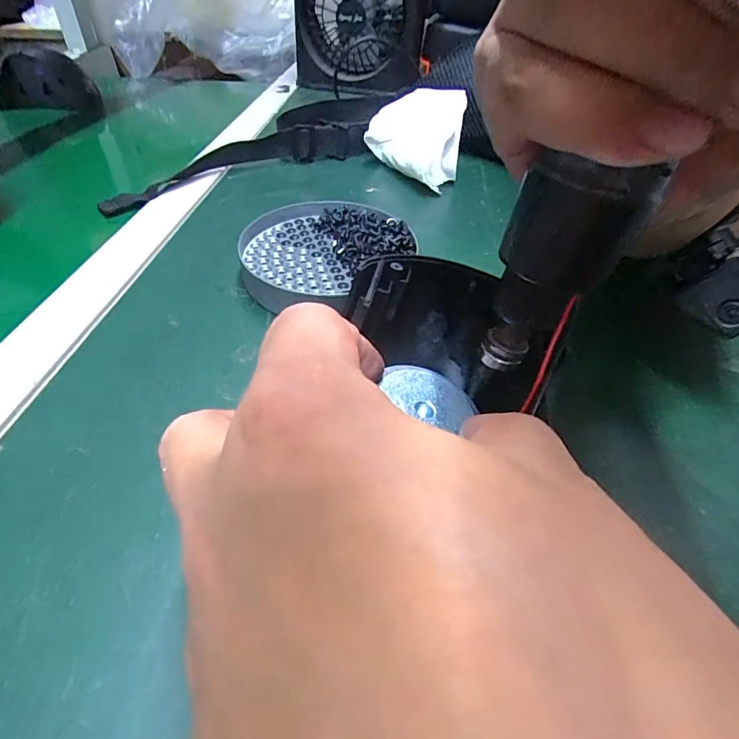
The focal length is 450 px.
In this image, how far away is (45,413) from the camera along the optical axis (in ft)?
0.658

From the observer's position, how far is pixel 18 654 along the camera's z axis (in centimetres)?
13.7

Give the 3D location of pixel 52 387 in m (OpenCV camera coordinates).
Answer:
(-0.158, 0.009, 0.210)

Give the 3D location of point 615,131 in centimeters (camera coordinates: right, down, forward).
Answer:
(5.0, -4.9, 9.6)

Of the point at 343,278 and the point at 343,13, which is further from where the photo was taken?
the point at 343,13

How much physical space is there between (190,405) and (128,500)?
0.054 metres

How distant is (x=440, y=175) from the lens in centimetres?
38.3

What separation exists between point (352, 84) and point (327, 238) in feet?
1.395

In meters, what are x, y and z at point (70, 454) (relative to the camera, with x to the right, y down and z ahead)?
(-0.132, 0.037, 0.187)

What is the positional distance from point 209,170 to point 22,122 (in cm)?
38.4

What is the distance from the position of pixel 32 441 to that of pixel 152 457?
5.5 centimetres

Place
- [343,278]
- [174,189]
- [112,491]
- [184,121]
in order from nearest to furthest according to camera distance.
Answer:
[112,491], [343,278], [174,189], [184,121]

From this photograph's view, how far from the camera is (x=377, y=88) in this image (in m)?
0.607

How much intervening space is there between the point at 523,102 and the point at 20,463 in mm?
224

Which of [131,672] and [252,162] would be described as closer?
[131,672]

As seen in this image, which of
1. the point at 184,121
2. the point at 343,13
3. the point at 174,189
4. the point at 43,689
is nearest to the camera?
the point at 43,689

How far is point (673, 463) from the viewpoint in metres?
0.209

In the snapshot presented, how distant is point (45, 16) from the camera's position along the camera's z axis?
2.661 ft

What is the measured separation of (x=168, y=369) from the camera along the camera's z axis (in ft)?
0.754

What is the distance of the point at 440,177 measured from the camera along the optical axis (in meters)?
0.384

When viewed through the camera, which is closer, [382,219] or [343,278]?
[343,278]

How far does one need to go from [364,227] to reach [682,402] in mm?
203

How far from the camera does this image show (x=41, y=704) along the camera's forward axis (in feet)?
0.426
